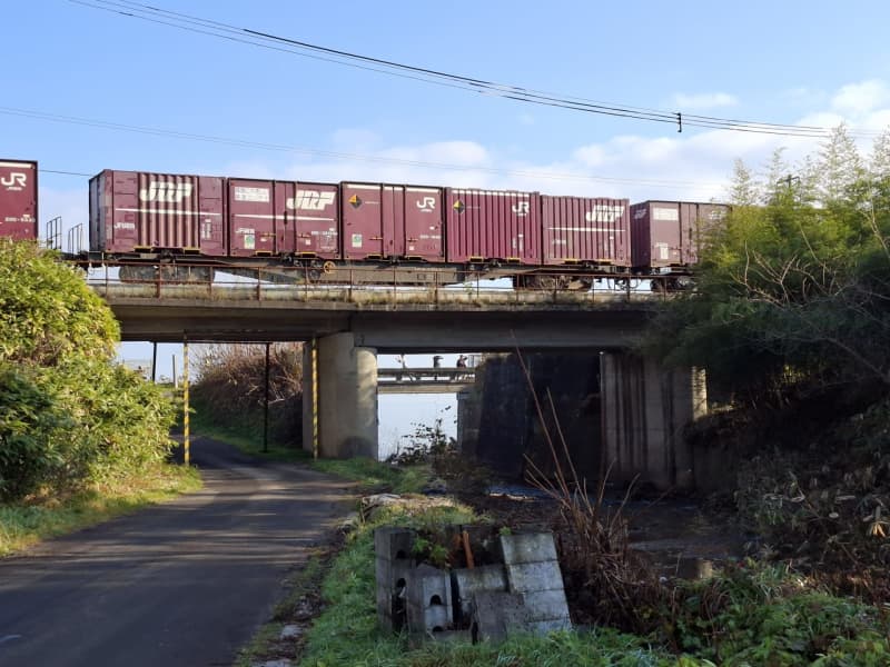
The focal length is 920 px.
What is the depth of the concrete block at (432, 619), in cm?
644.1
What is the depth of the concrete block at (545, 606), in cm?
663.3
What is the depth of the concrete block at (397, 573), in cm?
698.0
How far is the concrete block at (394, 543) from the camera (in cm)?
709.4
